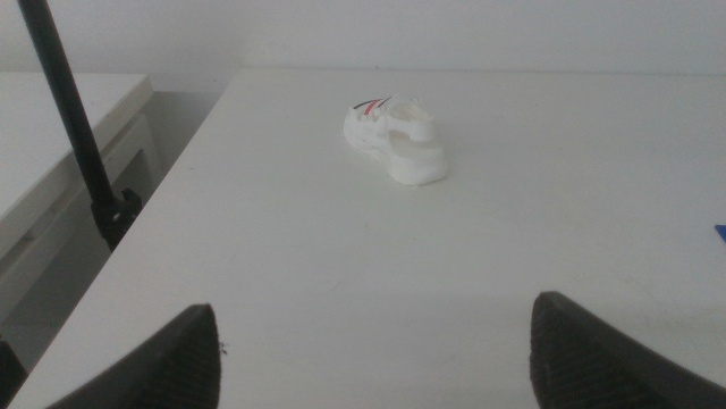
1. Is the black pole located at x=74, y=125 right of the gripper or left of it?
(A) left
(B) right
A
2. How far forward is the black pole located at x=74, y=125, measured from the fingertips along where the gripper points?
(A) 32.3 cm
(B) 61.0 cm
A
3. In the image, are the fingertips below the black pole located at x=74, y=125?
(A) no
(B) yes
B
